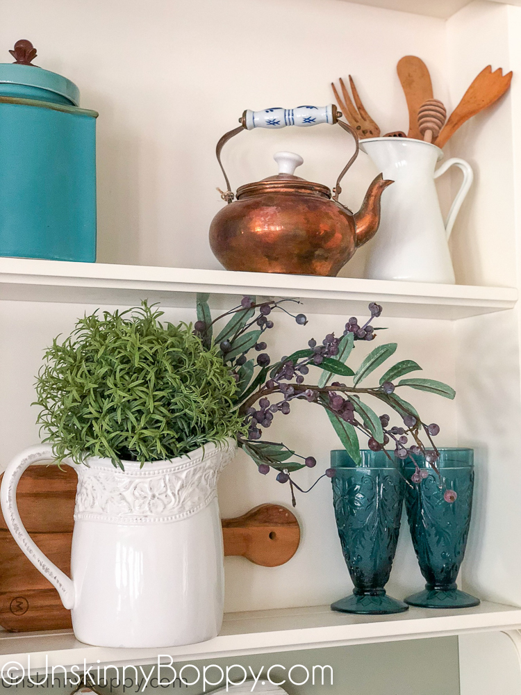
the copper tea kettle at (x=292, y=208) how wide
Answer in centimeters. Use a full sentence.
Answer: The width of the copper tea kettle at (x=292, y=208) is 19.6 cm.
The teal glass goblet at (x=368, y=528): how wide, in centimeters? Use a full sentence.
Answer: The teal glass goblet at (x=368, y=528) has a width of 6.9 cm.
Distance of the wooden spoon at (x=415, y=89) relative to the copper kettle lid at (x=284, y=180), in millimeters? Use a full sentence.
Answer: Measured point to point, the copper kettle lid at (x=284, y=180) and the wooden spoon at (x=415, y=89) are 293 mm apart.
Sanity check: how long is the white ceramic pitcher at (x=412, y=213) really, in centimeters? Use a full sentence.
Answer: In real life, the white ceramic pitcher at (x=412, y=213) is about 16.9 cm long.
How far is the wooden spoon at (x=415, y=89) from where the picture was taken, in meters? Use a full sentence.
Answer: The wooden spoon at (x=415, y=89) appears at a camera distance of 1.358 m.
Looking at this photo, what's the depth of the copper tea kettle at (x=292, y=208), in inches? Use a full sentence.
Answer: From the lens, the copper tea kettle at (x=292, y=208) is about 44.8 in away.
